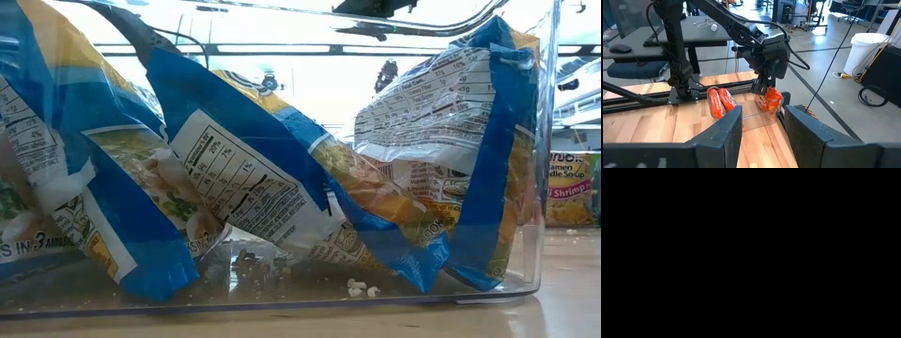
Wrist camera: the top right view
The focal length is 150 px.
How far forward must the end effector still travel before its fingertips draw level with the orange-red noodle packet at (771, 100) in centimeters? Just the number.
39.8
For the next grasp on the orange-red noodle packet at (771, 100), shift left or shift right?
right
